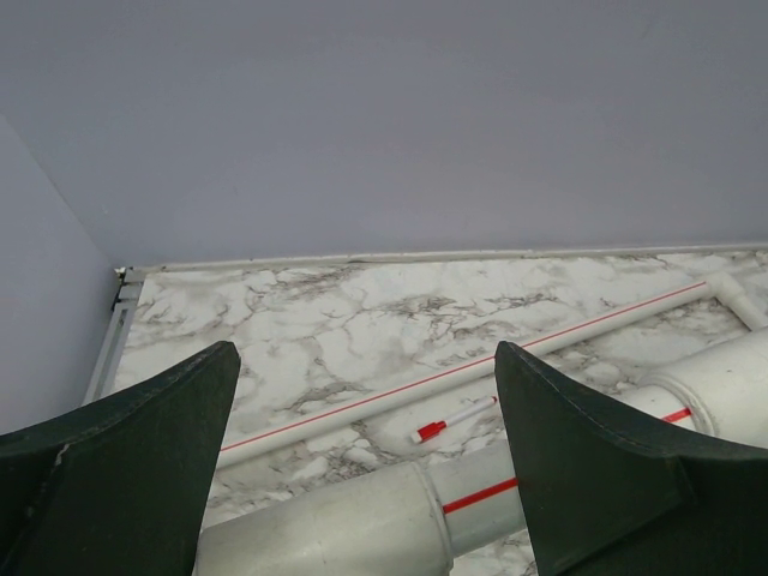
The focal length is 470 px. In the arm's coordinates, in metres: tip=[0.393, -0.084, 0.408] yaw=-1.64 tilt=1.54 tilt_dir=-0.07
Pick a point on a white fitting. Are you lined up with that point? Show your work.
White fitting: at (372, 525)
Going straight down, the gripper lands at: (366, 561)
Gap right in the image ≈ 0.003 m
Gap up in the image ≈ -0.049 m (measured in the arm's xy plane; from this camera angle, the point appears above the landing spot)
Image right, in the arm's axes = (cos(yaw), sin(yaw)) = (cos(-1.64), sin(-1.64)) = (-0.069, -0.998)
Image up, in the arm's axes = (-sin(yaw), cos(yaw)) = (0.998, -0.069)
Move = gap right × image right + gap up × image up = 0.003 × (-0.069, -0.998) + (-0.049) × (0.998, -0.069) = (-0.049, 0.000) m
New position = tip + move = (0.393, -0.084) + (-0.049, 0.000) = (0.344, -0.084) m
Distance to move = √((-0.049)² + 0.000²) = 0.049 m
Lined up (within 0.02 m)? 0.049 ≥ 0.02, so no
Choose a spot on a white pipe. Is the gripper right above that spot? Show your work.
White pipe: at (279, 437)
Going straight down, the gripper lands at: (366, 561)
Gap right in the image ≈ -0.101 m
Gap up in the image ≈ 0.122 m
Image right, in the arm's axes = (cos(yaw), sin(yaw)) = (cos(-1.64), sin(-1.64)) = (-0.069, -0.998)
Image up, in the arm's axes = (-sin(yaw), cos(yaw)) = (0.998, -0.069)
Move = gap right × image right + gap up × image up = -0.101 × (-0.069, -0.998) + 0.122 × (0.998, -0.069) = (0.129, 0.092) m
New position = tip + move = (0.393, -0.084) + (0.129, 0.092) = (0.522, 0.008) m
Distance to move = √(0.129² + 0.092²) = 0.158 m
Lined up (within 0.02 m)? 0.158 ≥ 0.02, so no
